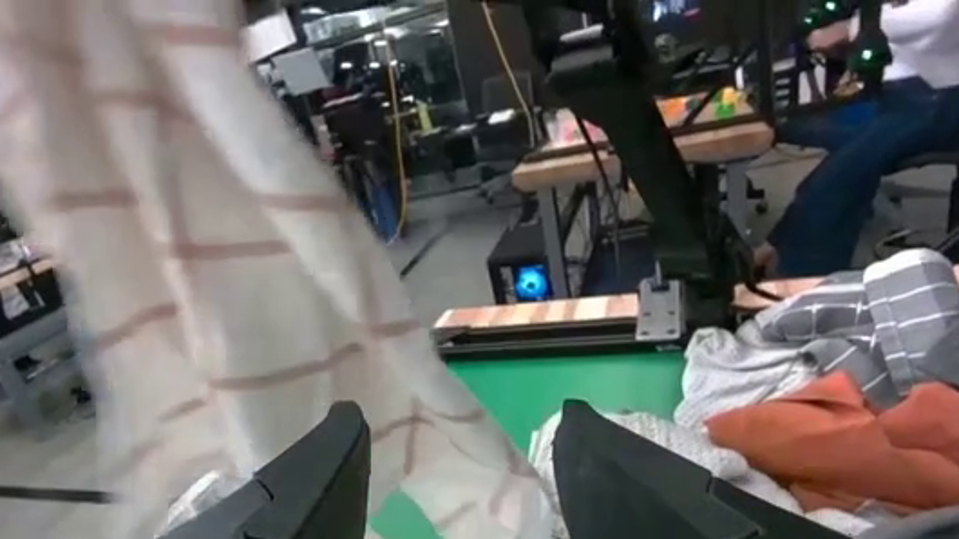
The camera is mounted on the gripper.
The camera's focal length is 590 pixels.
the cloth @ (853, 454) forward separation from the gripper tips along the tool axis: 24.8cm
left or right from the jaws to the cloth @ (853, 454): right
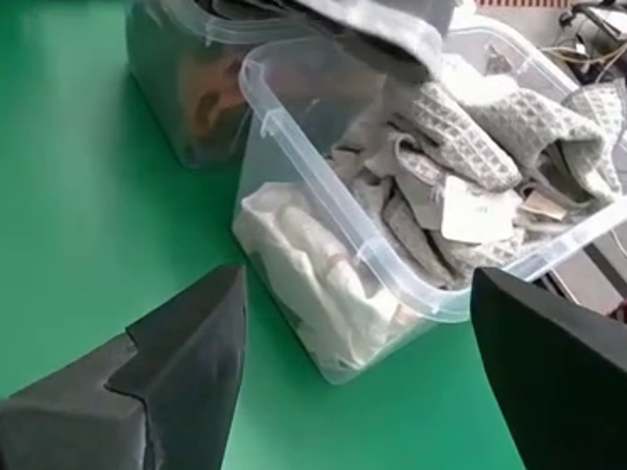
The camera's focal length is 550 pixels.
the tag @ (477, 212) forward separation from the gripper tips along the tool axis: 12.3cm
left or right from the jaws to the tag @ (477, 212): right
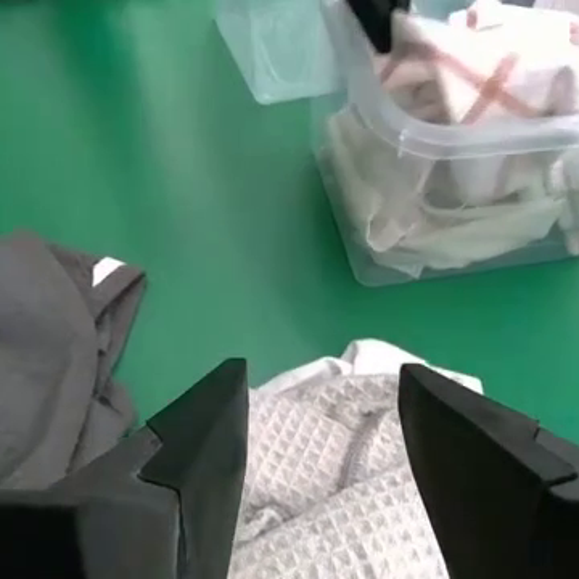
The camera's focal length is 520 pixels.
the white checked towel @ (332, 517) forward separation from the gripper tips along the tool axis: 7.0cm
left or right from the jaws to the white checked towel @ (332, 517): right
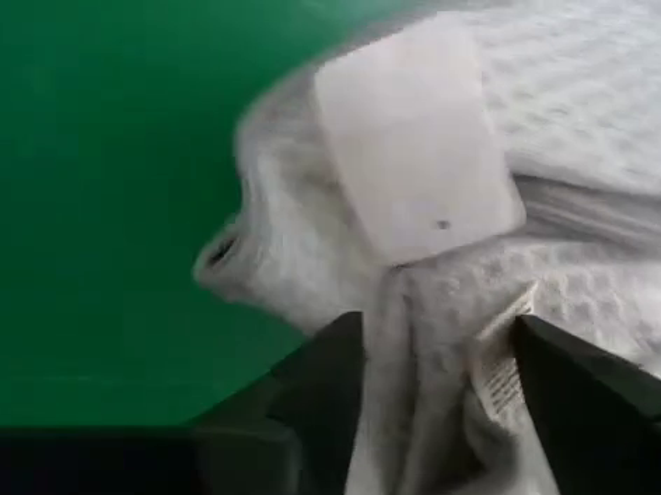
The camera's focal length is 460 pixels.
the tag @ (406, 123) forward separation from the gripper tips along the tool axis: 2.4cm
